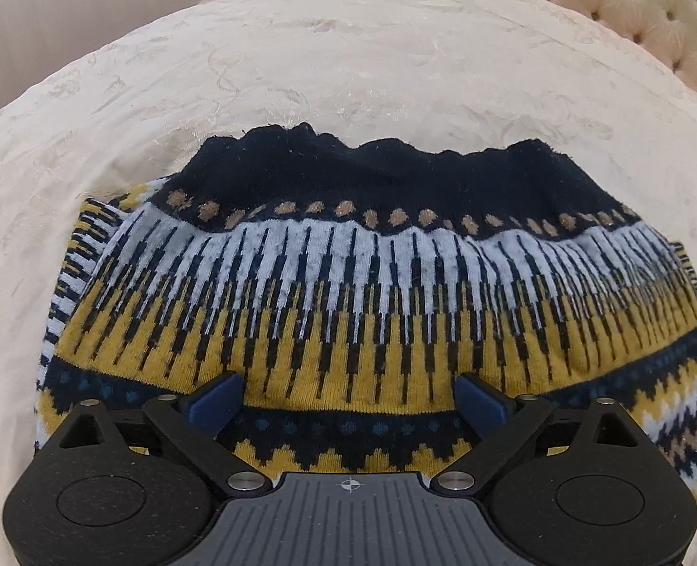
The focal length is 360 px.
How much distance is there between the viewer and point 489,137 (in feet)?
0.862

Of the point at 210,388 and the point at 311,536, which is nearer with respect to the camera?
the point at 311,536

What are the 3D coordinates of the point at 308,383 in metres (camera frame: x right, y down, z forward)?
(-0.015, 0.038, 0.132)

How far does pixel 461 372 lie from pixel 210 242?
130 mm

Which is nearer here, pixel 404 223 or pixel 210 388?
pixel 210 388

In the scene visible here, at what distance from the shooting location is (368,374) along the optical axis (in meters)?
0.134

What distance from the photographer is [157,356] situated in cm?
13.6

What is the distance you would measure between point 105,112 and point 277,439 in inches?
13.44

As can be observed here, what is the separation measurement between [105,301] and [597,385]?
24.2cm

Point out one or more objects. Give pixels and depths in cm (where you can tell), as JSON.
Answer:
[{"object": "knitted sweater", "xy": [354, 302], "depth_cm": 15.0}, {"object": "cream bed", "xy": [307, 73], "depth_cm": 29.9}, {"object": "tufted headboard", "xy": [664, 30]}]

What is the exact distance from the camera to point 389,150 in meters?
0.211

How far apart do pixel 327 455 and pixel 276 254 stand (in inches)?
3.56

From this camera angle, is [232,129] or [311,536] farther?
[232,129]

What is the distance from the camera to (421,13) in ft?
1.602

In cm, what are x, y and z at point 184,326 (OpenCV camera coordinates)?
(-7.1, 1.8, 14.3)

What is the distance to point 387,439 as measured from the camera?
0.399 ft

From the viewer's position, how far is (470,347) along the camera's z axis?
0.142 metres

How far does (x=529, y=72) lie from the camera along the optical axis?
388 millimetres
